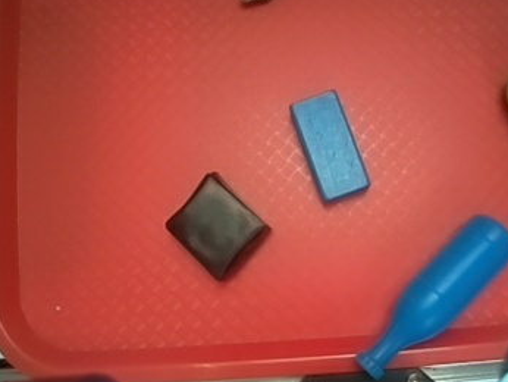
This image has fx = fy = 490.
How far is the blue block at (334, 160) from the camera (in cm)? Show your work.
Real span ≈ 6.8 cm
Edges: (312, 99), (347, 194)
Apparent span = √((347 − 312)² + (194 − 99)²) = 101 px
Distance = focal length × real span / apparent span = 490 × 6.8 / 101 = 33.0 cm
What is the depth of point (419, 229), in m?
0.328
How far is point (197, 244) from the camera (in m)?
0.312
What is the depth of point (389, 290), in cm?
32.3
